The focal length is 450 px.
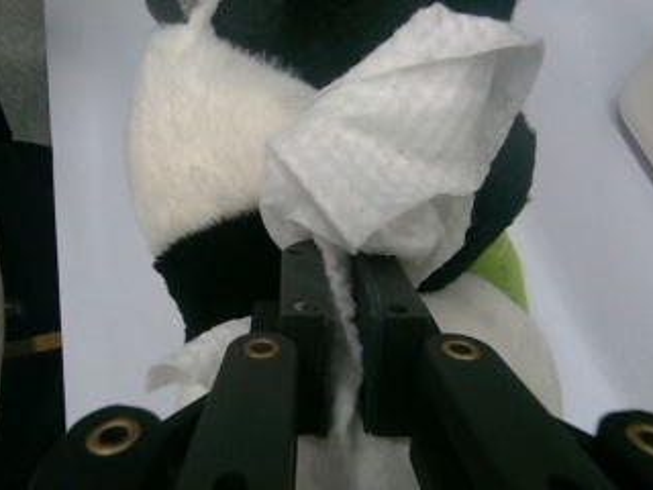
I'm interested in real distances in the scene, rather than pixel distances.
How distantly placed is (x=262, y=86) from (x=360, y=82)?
1.92 inches

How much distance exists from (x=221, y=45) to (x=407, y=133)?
2.92 inches

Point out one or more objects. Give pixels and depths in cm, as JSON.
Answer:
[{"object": "white wet wipe", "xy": [398, 143], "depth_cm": 8.6}]

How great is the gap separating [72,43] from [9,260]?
0.17 metres

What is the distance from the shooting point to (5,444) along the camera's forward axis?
0.883 feet

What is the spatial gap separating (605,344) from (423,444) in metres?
0.20

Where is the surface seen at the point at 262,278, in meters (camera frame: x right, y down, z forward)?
(-0.019, 0.010, 0.127)

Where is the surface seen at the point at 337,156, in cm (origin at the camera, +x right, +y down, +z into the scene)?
(0.2, -1.7, 8.7)

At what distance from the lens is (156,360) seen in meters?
0.21

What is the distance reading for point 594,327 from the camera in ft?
0.77

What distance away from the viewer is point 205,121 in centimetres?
13.0

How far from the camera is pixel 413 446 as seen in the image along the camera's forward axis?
0.263 feet

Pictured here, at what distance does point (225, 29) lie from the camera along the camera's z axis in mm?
129

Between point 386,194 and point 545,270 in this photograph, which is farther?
point 545,270

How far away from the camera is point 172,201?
126 mm

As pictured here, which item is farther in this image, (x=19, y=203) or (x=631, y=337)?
(x=19, y=203)

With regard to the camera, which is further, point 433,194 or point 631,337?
point 631,337

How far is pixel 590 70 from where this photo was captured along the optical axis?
1.071 ft
